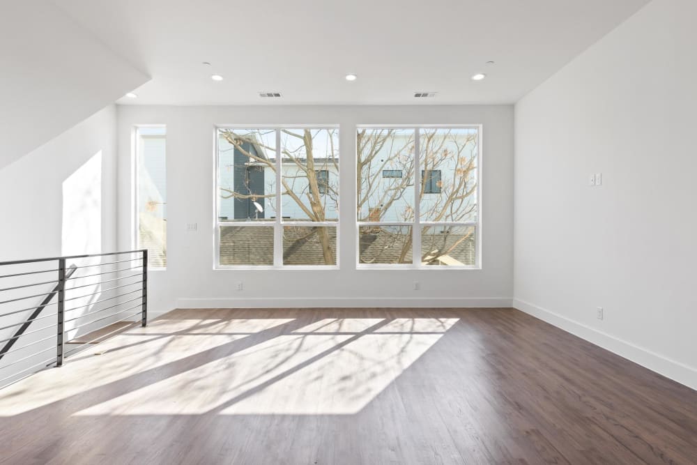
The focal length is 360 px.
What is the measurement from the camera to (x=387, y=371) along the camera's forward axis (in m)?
2.98

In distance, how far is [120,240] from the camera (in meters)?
5.45

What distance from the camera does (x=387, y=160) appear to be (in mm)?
5582

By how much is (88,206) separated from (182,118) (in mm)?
1820

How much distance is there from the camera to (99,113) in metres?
5.09

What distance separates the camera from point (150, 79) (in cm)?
436

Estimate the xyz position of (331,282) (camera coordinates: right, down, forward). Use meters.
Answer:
(-0.26, 0.77, 5.45)

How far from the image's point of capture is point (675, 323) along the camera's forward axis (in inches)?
109

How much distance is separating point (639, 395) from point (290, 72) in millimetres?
4470

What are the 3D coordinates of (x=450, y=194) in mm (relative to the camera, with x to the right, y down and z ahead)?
(1610, -593, 5598)

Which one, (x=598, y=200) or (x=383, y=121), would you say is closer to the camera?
(x=598, y=200)

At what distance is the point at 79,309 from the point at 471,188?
5.92m

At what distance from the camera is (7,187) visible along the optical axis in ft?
12.5

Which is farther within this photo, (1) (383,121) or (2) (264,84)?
(1) (383,121)

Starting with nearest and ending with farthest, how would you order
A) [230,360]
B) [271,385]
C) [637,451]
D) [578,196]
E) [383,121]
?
[637,451] → [271,385] → [230,360] → [578,196] → [383,121]

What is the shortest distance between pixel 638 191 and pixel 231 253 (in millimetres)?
5044

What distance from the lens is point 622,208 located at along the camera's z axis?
10.8 feet

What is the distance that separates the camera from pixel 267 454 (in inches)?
72.9

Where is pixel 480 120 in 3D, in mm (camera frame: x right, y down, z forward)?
(2021, -1707, 5434)

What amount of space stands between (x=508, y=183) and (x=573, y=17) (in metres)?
2.62

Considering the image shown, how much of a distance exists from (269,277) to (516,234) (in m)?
3.80

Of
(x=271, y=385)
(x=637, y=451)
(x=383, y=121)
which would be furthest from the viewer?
(x=383, y=121)

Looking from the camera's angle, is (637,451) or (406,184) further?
(406,184)
